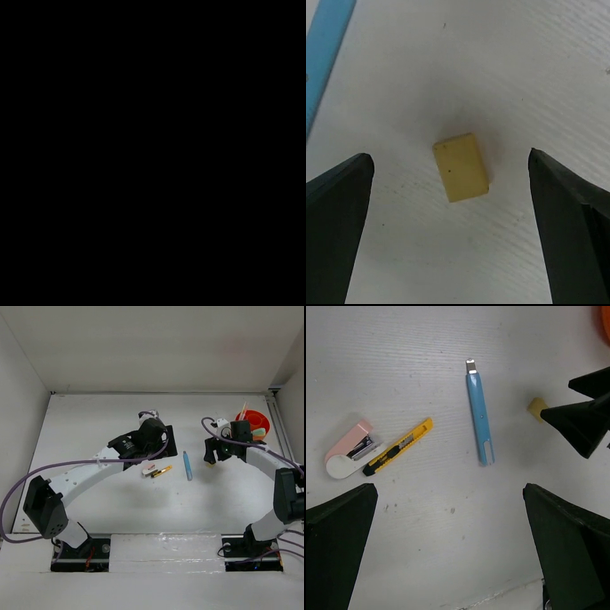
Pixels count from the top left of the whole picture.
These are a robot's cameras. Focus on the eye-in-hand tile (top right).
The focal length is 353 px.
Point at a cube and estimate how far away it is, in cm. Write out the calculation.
Location: (460, 167)
Edges: (452, 137), (470, 197)
Span in the image = √((470 − 452)² + (197 − 137)²) = 63 px
Physical span ≈ 3.3 cm
Distance = focal length × physical span / span in the image = 353 × 3.3 / 63 = 18.5 cm
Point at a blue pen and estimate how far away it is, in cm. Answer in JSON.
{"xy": [309, 90], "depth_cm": 19.5}
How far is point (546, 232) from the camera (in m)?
0.120
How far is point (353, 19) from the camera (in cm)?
19.4
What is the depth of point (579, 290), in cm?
8.6
